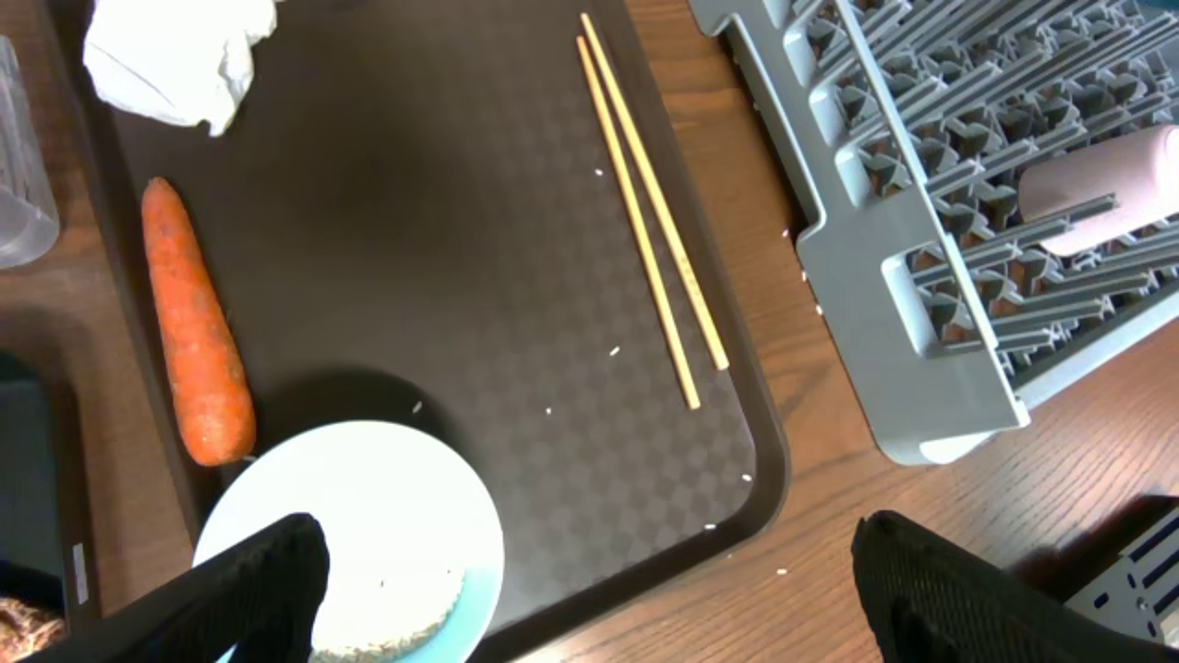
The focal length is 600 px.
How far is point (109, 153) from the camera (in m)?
0.28
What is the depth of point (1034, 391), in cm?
41.3
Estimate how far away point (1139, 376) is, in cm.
50.3
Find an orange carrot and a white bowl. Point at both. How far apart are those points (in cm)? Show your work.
Orange carrot: pixel (194, 341), depth ≈ 25.9 cm
White bowl: pixel (350, 542), depth ≈ 27.3 cm
Difference in the image plane ≈ 11.2 cm
Depth difference = 27.3 − 25.9 = 1.4 cm
Total distance = √(difference in the image plane² + depth difference²) = √(11.2² + 1.4²) = 11.3 cm
